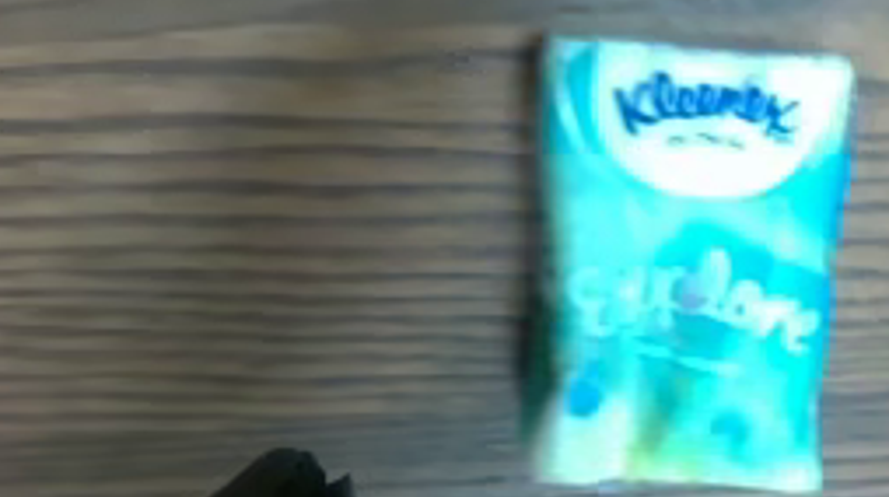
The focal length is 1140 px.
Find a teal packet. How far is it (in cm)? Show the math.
Position in the image: (687, 134)
Edge pixels: (683, 481), (697, 51)
Size in pixels = √((697 - 683)² + (481 - 51)²) = 430 px
Real size ≈ 7.1 cm
Depth = focal length · real size / size in pixels = 1140 · 7.1 / 430 = 18.8 cm
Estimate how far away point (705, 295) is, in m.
0.18
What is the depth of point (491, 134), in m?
0.21
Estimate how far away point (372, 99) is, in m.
0.21
